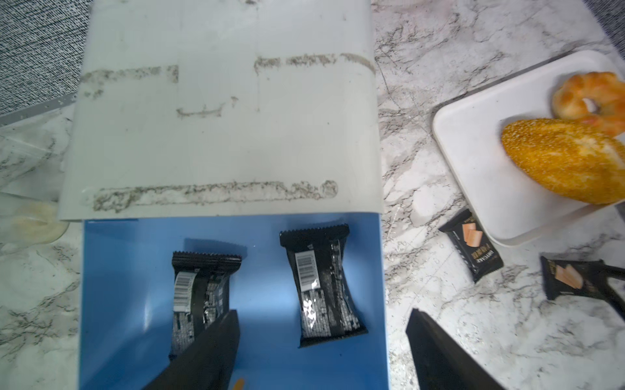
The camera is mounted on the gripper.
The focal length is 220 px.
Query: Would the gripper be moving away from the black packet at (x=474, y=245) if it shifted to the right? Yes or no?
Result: No
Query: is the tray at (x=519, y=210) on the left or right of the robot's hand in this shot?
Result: Right
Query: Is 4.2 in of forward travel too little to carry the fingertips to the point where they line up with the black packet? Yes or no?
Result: Yes
